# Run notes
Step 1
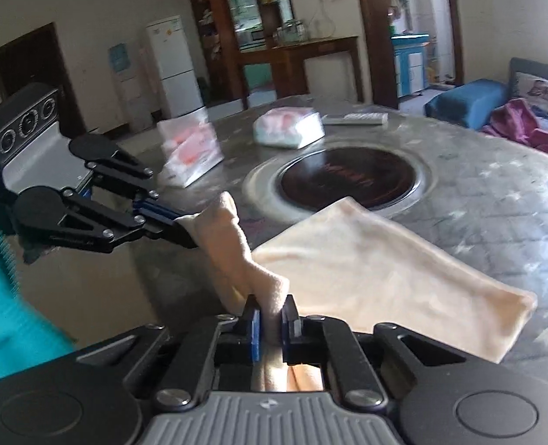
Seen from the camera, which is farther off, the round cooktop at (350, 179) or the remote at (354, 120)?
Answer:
The remote
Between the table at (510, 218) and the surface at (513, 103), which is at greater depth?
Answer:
The surface at (513, 103)
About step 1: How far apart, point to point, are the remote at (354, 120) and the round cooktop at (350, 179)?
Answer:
267 mm
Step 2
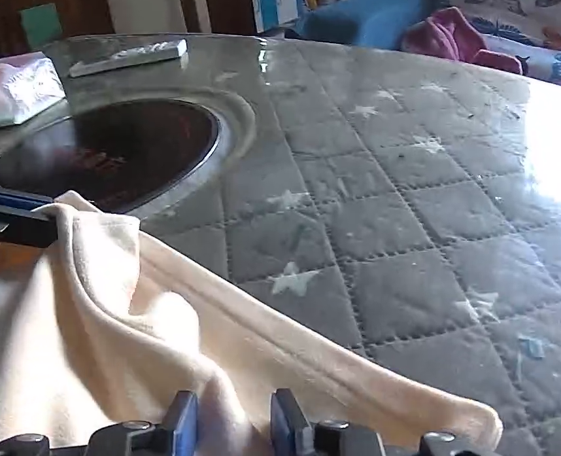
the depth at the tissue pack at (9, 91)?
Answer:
445 mm
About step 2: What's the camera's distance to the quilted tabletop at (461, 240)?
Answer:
244 mm
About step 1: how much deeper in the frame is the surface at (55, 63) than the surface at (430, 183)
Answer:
2883 mm
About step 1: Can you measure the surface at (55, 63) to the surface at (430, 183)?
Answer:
4836 mm
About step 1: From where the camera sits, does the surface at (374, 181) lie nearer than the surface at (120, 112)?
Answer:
Yes
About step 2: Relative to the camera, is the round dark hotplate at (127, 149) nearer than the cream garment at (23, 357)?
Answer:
No
